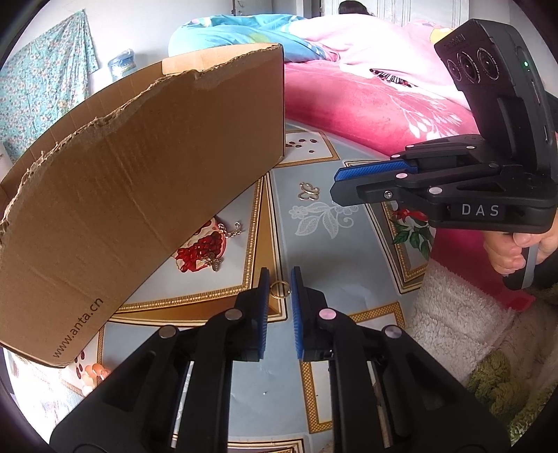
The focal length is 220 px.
Given the surface at (377, 340) and the surface at (404, 228), return the one farther from the camera. surface at (404, 228)
Where along the depth axis is the surface at (126, 195), counting from the camera, in millimetres? A rough figure will do. Just the number. 91
closest to cam between the surface at (387, 319) and the surface at (294, 159)? surface at (387, 319)
What is the distance between the camera and the surface at (443, 138), in millimetres? A rough figure will do. Just the number. 128
how far the surface at (377, 340) from the surface at (165, 276)
In millimetres, please. A rough figure will do. Just the number. 136
